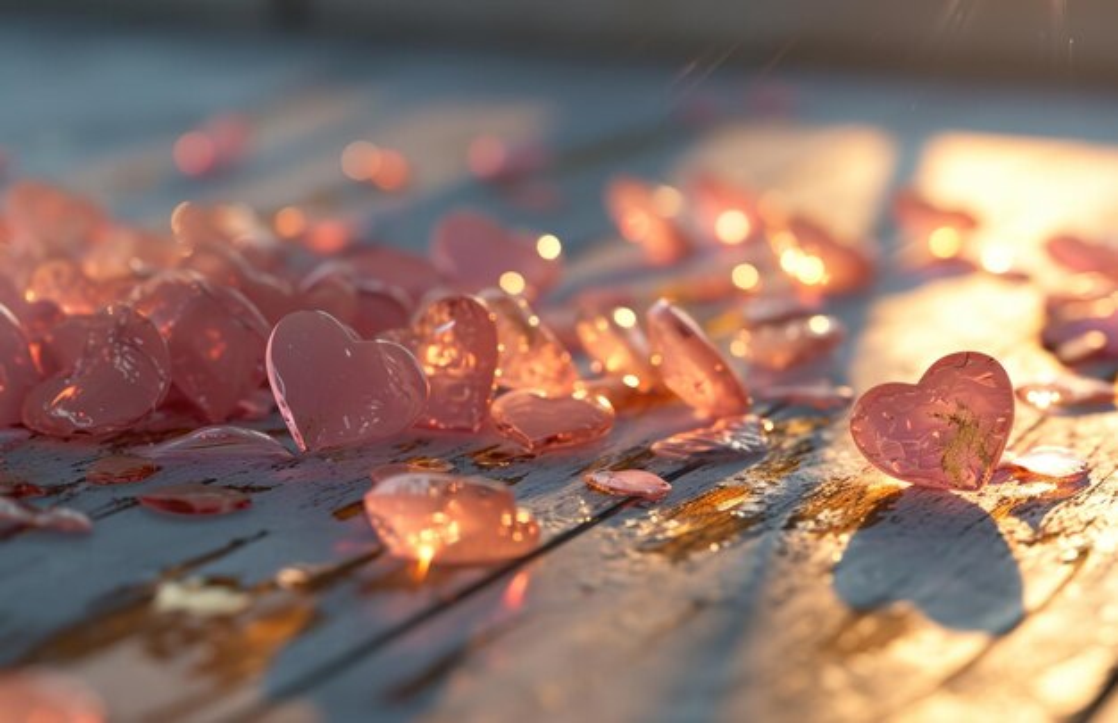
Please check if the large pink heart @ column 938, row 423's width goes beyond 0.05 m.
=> No.
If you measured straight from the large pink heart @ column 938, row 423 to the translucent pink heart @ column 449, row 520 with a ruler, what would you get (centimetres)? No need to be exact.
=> 7 cm.
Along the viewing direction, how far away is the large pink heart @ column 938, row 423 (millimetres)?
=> 326 mm.
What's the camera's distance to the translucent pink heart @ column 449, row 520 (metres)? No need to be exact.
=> 0.30 m.
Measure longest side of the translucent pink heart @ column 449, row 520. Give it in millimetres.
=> 22 mm.
